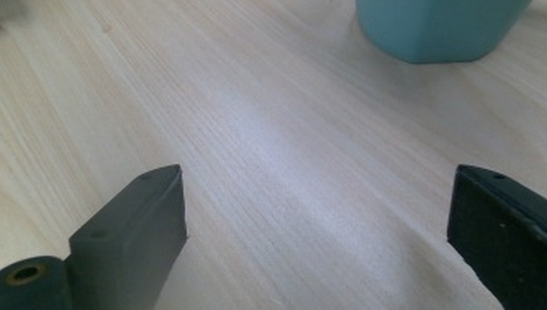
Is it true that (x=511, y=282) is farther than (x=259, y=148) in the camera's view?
No

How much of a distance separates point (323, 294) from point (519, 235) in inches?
2.67

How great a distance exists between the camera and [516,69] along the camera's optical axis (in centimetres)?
15.4

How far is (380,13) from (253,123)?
0.235 feet

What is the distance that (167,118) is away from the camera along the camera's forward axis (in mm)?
160

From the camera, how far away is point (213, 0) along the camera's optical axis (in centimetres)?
19.7

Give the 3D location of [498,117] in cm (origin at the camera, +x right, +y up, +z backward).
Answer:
(9.3, 1.6, -14.3)

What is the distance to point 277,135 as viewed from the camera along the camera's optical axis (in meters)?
0.150

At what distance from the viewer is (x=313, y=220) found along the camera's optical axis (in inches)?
5.17

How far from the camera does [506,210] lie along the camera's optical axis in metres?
0.072

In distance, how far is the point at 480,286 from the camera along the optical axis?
0.115m

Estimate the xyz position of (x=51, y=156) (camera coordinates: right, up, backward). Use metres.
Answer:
(-0.095, -0.001, -0.155)

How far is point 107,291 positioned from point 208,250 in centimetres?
6.6

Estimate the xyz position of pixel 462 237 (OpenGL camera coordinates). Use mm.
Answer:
(49, -21, -89)

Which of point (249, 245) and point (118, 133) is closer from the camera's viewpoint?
point (249, 245)

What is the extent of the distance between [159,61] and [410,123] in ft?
0.399

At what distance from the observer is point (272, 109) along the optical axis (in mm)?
157

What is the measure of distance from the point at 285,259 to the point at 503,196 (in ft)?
0.242

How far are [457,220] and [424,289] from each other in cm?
3.9

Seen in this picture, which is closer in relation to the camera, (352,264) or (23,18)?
(352,264)

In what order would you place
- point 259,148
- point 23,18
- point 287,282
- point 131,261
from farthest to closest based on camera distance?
point 23,18
point 259,148
point 287,282
point 131,261

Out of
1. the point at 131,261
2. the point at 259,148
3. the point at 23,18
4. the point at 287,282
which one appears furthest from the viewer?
the point at 23,18

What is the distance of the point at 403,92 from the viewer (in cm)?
15.4
